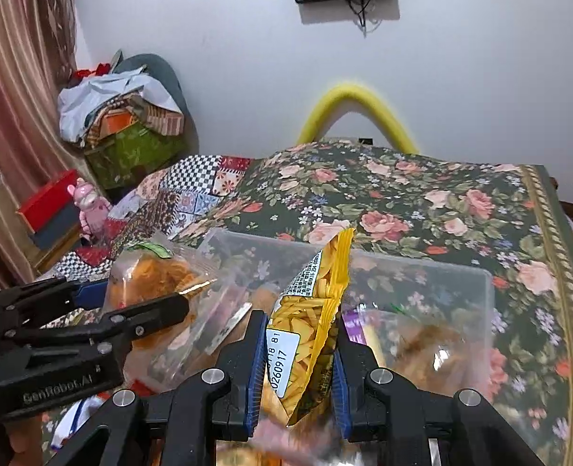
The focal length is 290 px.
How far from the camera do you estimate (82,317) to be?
383 mm

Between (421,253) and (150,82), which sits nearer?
(421,253)

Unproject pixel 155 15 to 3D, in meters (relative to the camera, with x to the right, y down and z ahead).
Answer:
(-0.711, -1.191, 1.149)

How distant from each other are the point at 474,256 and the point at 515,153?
116.4 cm

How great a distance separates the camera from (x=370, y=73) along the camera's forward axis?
1.076 metres

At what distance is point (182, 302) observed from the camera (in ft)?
0.516

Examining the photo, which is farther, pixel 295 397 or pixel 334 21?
pixel 334 21

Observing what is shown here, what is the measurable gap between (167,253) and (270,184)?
0.323 metres

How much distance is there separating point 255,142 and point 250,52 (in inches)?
19.07

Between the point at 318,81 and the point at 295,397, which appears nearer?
the point at 295,397

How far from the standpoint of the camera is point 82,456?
41mm

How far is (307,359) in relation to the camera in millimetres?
91

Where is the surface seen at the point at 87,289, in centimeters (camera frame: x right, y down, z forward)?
(-13.1, 3.5, 15.8)

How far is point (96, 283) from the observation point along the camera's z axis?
164 millimetres

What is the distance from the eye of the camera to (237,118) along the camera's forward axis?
144.6 cm

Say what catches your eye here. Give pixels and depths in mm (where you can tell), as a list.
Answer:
- clear box (468, 277)
- yellow chip bag (316, 311): 97 mm

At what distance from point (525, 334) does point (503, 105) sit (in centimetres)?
118.2

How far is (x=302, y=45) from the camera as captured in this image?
3.587 ft
